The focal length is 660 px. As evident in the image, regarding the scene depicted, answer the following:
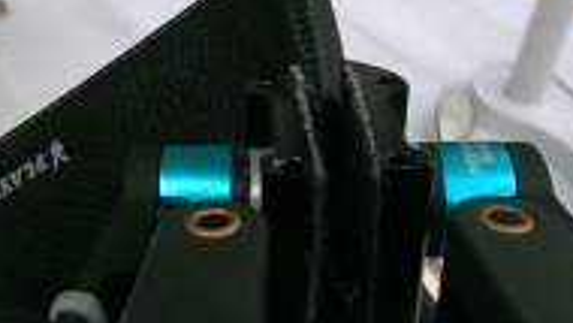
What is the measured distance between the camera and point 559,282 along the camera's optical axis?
61 mm

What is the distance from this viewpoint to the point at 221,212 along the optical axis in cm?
7.3

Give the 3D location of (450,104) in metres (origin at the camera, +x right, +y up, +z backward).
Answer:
(0.087, 0.031, -0.352)

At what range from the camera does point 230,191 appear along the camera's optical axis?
0.09 metres

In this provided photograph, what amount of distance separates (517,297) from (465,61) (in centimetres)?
37.0

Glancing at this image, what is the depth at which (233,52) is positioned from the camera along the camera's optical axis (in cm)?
12.0

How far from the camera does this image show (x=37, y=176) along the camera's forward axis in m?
0.14

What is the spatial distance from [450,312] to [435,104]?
0.960ft

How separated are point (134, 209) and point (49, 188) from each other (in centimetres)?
6.0

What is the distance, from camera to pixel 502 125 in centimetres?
35.4

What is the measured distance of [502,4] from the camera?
469mm

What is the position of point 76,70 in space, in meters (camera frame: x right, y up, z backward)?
(-0.122, 0.053, -0.378)

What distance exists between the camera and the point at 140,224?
0.08 meters

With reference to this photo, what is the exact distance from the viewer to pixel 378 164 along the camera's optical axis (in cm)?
8.3

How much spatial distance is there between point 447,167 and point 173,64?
6.3cm

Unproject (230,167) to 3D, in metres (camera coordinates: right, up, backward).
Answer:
(-0.008, -0.001, -0.088)
